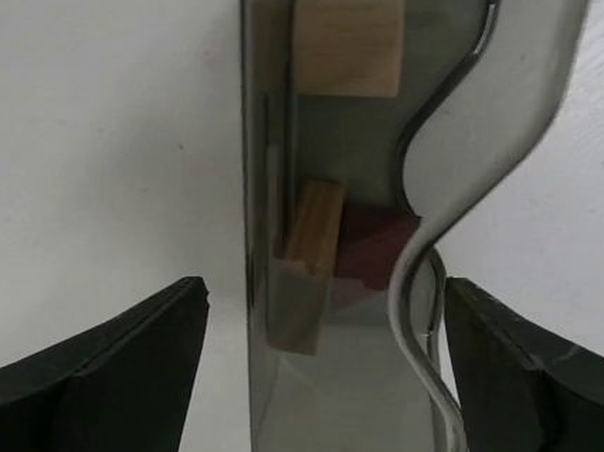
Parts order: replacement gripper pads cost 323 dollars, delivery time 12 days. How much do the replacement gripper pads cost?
The replacement gripper pads cost 323 dollars.
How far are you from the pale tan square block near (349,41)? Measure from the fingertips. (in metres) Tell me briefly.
approx 0.068 m
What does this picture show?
It shows a close view from a gripper of a see-through container with small blocks, resting on a light surface.
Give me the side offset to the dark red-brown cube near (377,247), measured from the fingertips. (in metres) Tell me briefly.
It's 0.019 m right.
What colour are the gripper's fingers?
The gripper's fingers are black.
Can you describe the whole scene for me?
A clear, curved-edged container sits on a pale surface with a few blocks in and around it, some of them wooden and one dark red. Two dark gripper fingers reach in from the lower left and lower right, on either side of the container.
